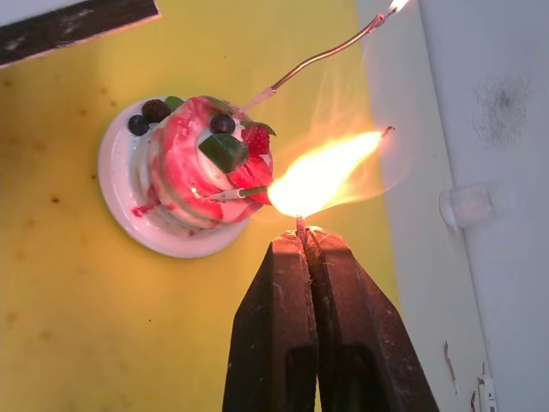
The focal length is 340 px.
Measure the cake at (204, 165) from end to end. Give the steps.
Physical size: about 8.7 cm
Endpoints: (137, 167), (272, 163)
Size in pixels = sqrt((272 - 137)^2 + (167 - 163)^2) = 135 px
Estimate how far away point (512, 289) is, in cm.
56.6
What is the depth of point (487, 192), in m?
0.593
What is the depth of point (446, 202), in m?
0.591
